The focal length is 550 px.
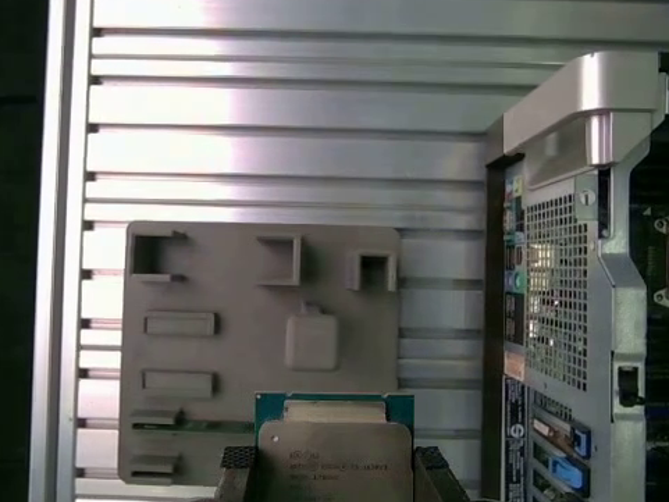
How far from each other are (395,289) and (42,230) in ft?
0.936

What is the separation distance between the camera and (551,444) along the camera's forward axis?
0.376m

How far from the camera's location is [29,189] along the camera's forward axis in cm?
123.5

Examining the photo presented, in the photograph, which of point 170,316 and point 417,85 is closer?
point 170,316

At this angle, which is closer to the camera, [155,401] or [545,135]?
[545,135]

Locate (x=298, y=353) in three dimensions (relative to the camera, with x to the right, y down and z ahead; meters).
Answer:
(-0.020, 0.055, 0.296)

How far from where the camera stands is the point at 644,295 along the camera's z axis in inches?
11.02

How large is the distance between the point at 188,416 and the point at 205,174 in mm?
193

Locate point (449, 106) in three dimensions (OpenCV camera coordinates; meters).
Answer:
(0.093, -0.117, 0.454)

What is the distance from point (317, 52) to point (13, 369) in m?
1.138

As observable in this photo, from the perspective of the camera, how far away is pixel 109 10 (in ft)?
1.454

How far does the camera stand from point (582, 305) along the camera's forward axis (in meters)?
0.311

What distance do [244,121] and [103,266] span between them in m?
0.164

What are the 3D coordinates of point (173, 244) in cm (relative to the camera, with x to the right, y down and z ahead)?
(-12.9, -0.5, 43.4)

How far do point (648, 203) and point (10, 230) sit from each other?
1.270 m

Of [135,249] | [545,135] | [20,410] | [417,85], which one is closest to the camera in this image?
[545,135]

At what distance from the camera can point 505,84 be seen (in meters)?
0.456

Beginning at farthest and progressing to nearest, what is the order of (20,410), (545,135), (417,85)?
(20,410), (417,85), (545,135)

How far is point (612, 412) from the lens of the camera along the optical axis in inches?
11.00

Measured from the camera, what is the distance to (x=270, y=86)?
448mm

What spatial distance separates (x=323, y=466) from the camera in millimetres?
151

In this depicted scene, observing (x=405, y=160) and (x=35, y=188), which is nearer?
(x=405, y=160)

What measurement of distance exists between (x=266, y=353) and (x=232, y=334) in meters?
0.030
